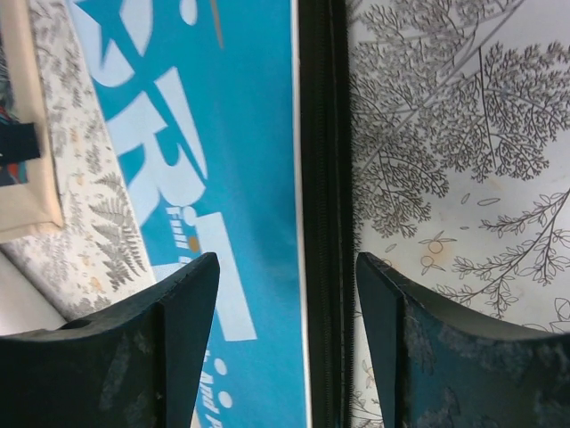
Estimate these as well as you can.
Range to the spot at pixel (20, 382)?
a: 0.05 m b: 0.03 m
a
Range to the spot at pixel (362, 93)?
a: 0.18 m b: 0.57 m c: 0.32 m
a
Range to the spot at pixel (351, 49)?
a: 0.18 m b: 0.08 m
a
